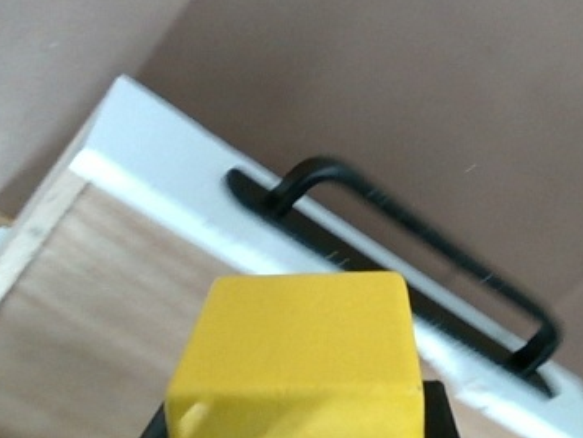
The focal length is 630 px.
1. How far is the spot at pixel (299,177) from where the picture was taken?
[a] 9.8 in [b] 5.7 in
a
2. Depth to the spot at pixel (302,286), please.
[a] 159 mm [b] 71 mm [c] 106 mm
a
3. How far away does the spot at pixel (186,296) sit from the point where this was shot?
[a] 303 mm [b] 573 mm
a
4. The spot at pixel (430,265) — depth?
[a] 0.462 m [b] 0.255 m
a
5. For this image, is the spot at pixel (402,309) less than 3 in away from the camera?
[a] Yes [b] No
b
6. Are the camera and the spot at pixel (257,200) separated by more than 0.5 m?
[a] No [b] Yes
a
